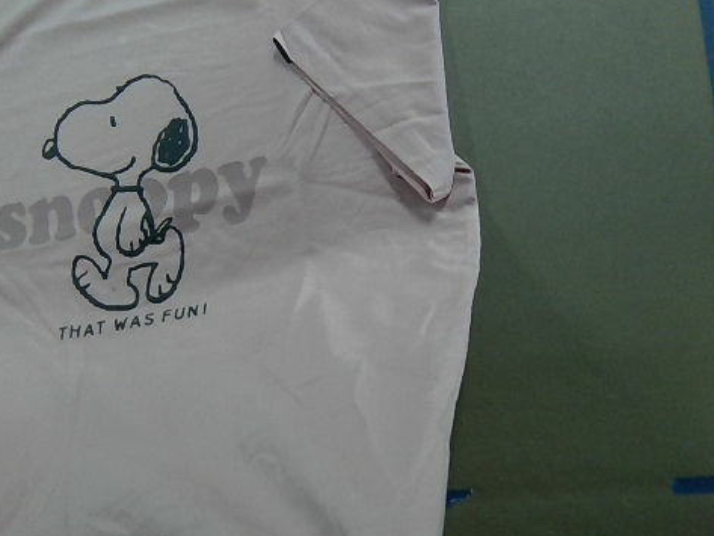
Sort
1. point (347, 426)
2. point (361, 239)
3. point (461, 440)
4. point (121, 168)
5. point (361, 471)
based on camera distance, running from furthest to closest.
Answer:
1. point (121, 168)
2. point (361, 239)
3. point (461, 440)
4. point (347, 426)
5. point (361, 471)

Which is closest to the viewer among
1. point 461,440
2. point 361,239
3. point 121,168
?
point 461,440

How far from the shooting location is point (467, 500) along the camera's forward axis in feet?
1.419

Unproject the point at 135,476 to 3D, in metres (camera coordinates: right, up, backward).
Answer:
(-0.140, -0.132, -0.437)

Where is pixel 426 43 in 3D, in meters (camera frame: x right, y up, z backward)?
(0.048, 0.156, -0.492)

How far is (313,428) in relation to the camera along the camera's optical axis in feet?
1.367

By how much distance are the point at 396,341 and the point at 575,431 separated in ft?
0.409

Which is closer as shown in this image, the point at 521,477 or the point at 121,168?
the point at 521,477

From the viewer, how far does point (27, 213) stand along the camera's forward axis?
52.1cm

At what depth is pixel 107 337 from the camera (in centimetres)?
49.3

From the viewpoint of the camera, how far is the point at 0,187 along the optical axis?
529 millimetres

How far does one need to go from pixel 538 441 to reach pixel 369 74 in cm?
27.3

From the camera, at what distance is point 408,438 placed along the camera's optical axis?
386mm

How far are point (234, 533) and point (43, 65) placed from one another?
38.1cm

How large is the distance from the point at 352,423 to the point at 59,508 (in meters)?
0.202

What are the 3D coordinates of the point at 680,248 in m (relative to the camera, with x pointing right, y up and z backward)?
(0.204, 0.012, -0.439)

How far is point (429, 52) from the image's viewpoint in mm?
491

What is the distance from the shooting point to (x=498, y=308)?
451 mm

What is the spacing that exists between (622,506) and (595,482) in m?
0.021

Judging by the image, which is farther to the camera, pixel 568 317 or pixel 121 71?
pixel 121 71

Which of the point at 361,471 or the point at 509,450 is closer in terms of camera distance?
the point at 361,471

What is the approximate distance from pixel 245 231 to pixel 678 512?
331 millimetres

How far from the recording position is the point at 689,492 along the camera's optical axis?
0.412 meters
